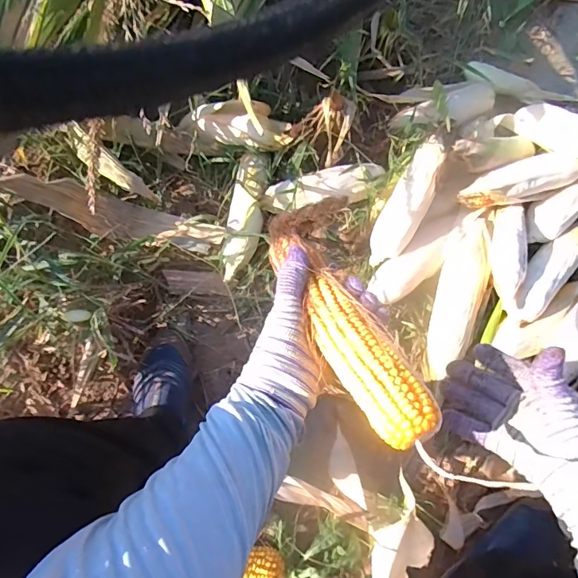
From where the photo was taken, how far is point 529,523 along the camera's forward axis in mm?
559

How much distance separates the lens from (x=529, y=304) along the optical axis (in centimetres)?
66.5

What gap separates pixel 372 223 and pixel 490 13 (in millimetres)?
493

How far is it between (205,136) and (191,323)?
1.028 feet

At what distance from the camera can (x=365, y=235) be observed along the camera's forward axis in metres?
0.74

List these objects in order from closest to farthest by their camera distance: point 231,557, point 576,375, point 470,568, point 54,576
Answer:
point 54,576, point 231,557, point 470,568, point 576,375

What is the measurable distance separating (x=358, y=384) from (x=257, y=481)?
4.15 inches

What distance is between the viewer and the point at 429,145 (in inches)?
27.76

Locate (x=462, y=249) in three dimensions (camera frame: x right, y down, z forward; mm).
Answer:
(269, -61, 702)

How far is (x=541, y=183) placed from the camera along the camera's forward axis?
67.7cm

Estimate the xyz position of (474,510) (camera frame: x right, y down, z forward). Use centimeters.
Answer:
(25.2, 30.2, 61.6)

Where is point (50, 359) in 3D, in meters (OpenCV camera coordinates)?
(-0.369, 0.109, 0.701)

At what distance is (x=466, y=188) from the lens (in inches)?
27.65

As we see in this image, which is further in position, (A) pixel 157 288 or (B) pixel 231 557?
(A) pixel 157 288

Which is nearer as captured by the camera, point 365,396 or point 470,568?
point 365,396

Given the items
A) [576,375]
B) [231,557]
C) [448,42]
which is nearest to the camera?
[231,557]

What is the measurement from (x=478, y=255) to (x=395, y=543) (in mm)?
422

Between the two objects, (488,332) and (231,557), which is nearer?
(231,557)

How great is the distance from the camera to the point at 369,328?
14.74 inches

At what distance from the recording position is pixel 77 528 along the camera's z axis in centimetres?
27.8

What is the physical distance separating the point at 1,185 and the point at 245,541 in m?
0.58

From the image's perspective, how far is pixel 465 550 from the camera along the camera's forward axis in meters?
0.59

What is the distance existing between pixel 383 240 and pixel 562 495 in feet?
1.46
